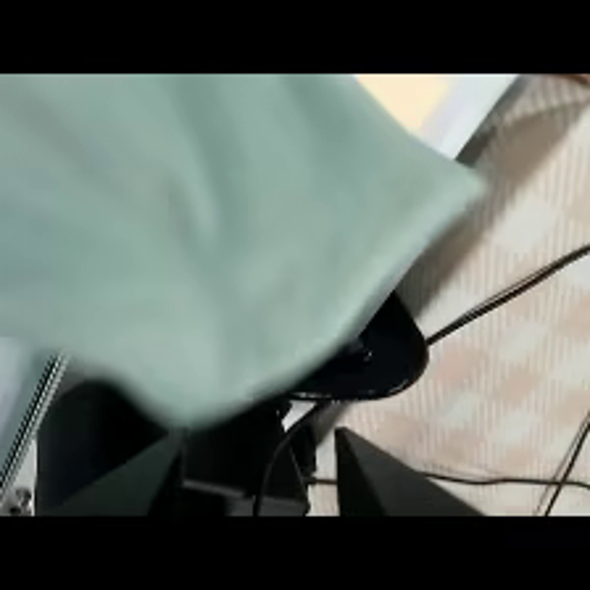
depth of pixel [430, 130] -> About 36 centimetres.
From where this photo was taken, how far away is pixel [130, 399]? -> About 41 centimetres.
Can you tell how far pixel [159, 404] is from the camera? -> About 42 centimetres.
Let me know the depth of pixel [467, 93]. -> About 35 centimetres.
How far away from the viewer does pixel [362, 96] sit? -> About 34 centimetres.
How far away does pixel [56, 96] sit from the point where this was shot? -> About 29 centimetres.
